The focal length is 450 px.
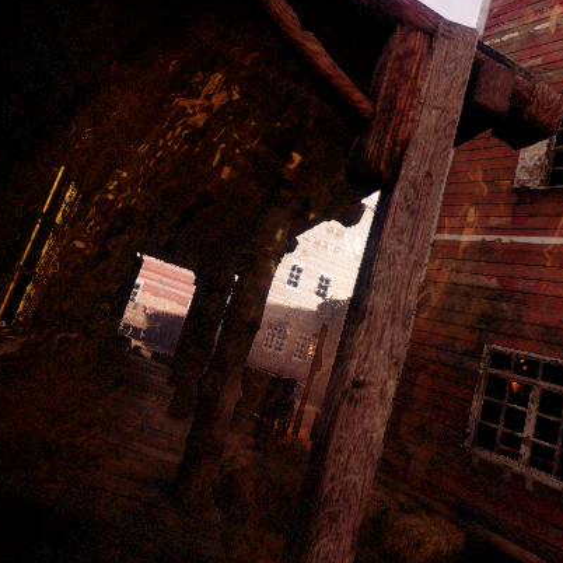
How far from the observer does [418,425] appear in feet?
24.9

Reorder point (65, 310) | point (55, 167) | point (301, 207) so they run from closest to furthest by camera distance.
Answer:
1. point (55, 167)
2. point (301, 207)
3. point (65, 310)

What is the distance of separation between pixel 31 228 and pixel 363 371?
96.2 inches

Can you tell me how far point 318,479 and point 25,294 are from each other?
10.1 ft

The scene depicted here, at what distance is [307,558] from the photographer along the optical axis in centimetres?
143

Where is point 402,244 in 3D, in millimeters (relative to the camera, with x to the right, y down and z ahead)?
(392, -132, 1542)

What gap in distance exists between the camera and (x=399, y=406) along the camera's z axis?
7.87 m

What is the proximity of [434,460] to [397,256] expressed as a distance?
659 centimetres

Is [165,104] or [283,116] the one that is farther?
[165,104]

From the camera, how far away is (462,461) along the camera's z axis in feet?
23.0

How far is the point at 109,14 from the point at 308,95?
5.34 feet

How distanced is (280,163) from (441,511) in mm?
5673

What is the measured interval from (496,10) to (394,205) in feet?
31.6

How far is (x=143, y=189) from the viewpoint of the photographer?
7.23 m

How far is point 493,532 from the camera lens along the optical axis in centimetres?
647

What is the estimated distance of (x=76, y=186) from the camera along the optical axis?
3684 mm

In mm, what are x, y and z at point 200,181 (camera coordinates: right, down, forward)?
(-1046, -1299, 5569)

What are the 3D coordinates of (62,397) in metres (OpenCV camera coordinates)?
(-2.56, 1.33, 5.11)

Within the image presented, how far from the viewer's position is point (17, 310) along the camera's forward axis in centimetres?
351

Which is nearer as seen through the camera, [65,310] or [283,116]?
[283,116]

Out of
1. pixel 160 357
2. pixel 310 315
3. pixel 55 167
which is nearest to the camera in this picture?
pixel 55 167

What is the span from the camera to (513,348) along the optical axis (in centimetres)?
698

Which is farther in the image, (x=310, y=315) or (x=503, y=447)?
(x=310, y=315)
